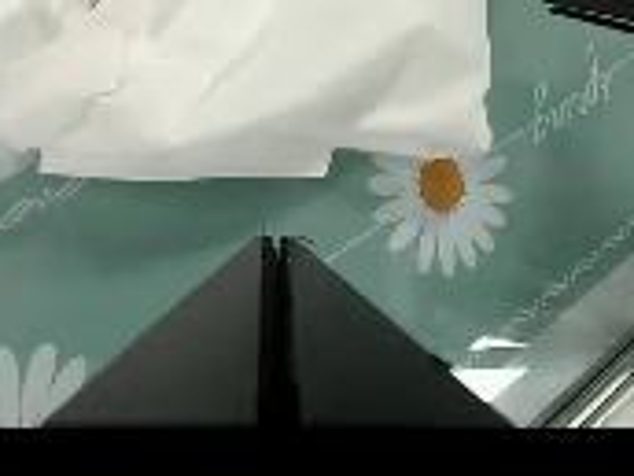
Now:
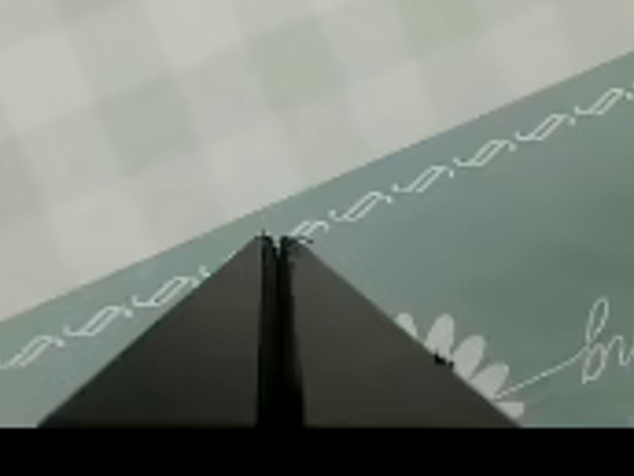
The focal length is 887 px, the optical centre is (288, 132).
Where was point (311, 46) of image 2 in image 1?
out of view
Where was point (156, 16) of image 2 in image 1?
out of view
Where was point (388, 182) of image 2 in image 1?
out of view
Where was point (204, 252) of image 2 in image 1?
out of view
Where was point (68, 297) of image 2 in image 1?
out of view
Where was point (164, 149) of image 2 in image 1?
out of view
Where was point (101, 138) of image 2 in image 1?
out of view
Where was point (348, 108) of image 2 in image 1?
out of view
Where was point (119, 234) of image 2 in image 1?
out of view
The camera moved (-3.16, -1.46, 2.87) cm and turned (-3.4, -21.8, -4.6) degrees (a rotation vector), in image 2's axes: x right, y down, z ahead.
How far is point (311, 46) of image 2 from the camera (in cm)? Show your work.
Match in image 1: out of view, so can't triangulate
Estimated depth ~ 43.0 cm
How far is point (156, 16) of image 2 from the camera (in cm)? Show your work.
Match in image 1: out of view, so can't triangulate
Estimated depth ~ 42.0 cm
